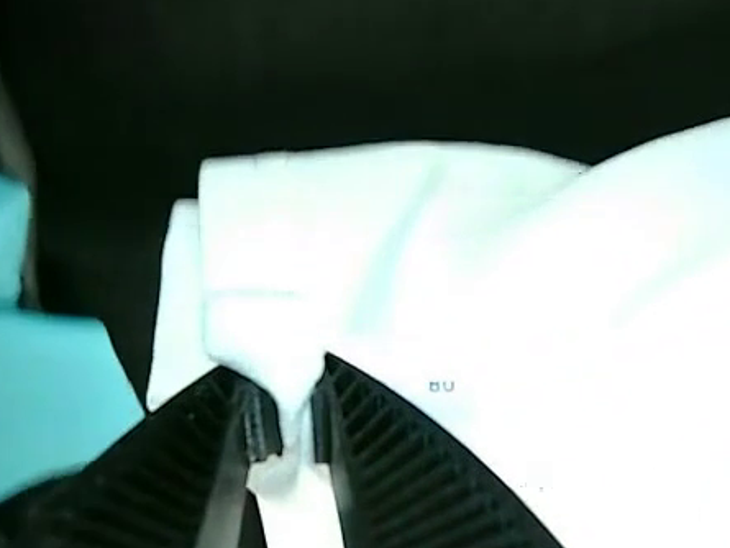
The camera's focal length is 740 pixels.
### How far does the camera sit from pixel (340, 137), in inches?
7.2 in, roughly.

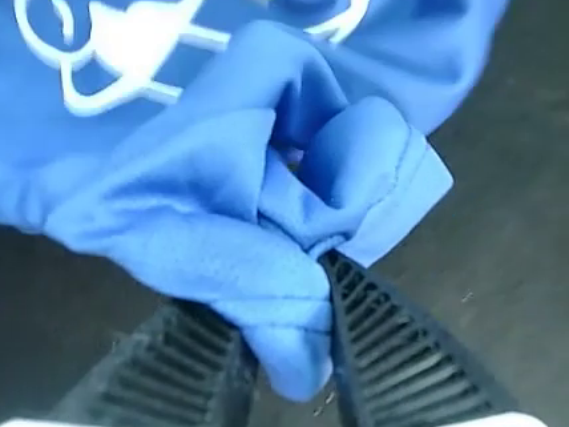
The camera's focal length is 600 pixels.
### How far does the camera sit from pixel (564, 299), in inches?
8.5 in, roughly.

